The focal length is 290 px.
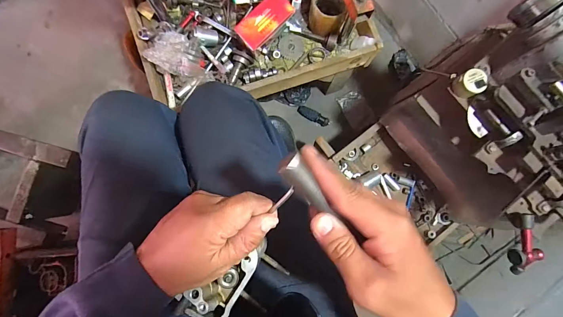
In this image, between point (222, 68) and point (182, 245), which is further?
point (222, 68)

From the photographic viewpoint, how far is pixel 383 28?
97.7cm

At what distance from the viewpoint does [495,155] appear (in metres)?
0.447

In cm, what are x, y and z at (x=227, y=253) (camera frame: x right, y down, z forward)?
(-4.5, 7.9, 24.0)

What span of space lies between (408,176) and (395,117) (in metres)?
0.170

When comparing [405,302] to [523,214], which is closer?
[405,302]

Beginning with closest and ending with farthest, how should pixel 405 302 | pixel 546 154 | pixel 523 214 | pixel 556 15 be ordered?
1. pixel 405 302
2. pixel 556 15
3. pixel 546 154
4. pixel 523 214

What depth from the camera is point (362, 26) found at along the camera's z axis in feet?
2.169

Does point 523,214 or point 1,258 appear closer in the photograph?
point 523,214

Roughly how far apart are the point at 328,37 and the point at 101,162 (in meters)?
0.546

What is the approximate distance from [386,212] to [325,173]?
0.171 feet

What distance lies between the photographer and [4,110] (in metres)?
0.964

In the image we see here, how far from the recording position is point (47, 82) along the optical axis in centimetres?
93.0

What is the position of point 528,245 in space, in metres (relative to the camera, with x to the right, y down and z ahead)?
(0.370, 0.129, 0.429)

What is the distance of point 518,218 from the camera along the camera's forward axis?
0.446 metres

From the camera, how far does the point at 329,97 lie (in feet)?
3.193

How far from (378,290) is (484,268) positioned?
3.171 feet

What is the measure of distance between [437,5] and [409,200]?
546mm

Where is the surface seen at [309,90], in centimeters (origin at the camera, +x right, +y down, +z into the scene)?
(9.3, -23.0, 96.7)

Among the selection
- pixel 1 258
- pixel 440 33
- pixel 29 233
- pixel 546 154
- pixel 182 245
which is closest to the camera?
pixel 182 245

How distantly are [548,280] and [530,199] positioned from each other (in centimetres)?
47.1

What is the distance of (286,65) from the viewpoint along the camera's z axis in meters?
0.705

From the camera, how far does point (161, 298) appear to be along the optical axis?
24.6 centimetres
